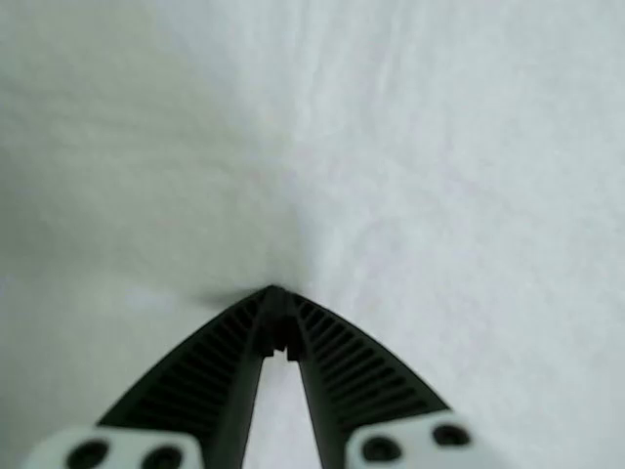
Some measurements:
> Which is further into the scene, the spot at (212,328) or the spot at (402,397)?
The spot at (212,328) is farther.
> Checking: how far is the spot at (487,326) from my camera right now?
The camera is 17 cm from the spot at (487,326).
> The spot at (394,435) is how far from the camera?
Looks like 7 cm.
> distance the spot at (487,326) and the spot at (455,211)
Roughly 5 cm in a straight line.
